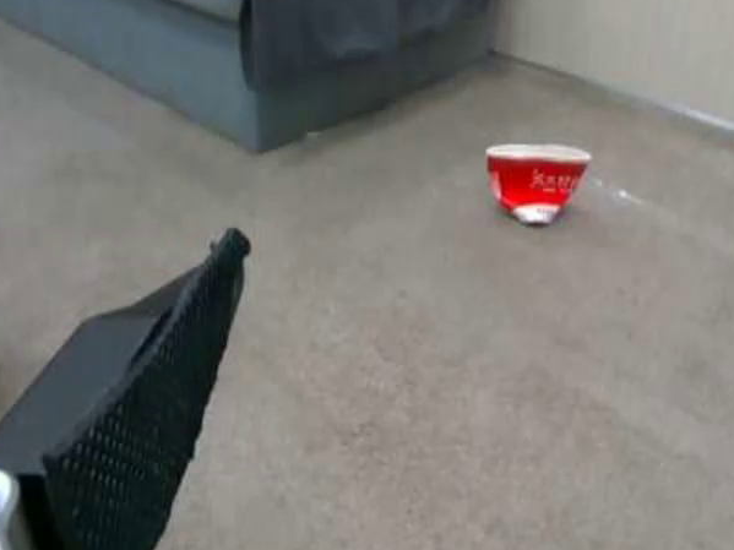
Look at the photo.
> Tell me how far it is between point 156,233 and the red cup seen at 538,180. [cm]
about 55.0 cm
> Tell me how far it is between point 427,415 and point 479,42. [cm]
about 104.3 cm
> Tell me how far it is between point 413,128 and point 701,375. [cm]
about 67.9 cm
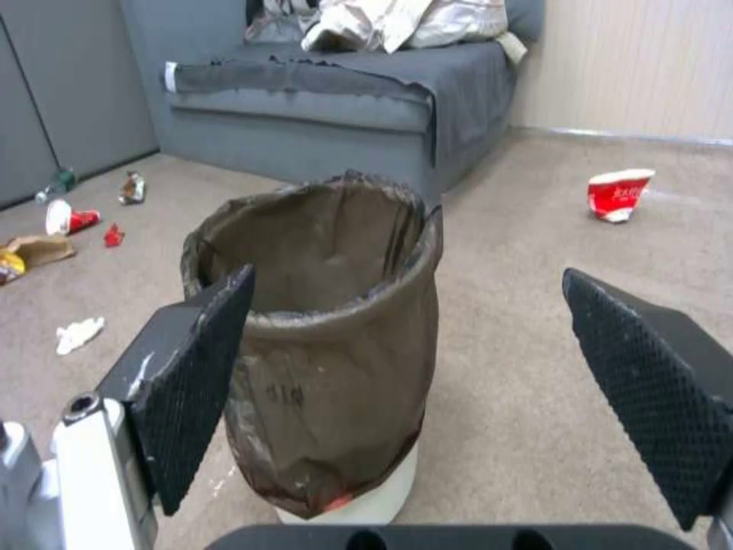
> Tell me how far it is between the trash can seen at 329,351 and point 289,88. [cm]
about 98.6 cm
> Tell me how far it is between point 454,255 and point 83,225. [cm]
about 118.7 cm
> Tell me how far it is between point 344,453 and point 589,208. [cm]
about 91.6 cm
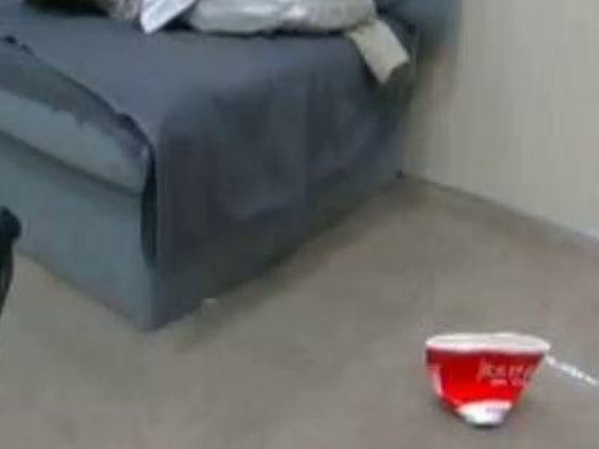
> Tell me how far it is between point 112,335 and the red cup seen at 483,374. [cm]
about 53.1 cm
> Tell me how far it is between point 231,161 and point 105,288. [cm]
about 25.9 cm
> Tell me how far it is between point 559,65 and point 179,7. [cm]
about 71.5 cm
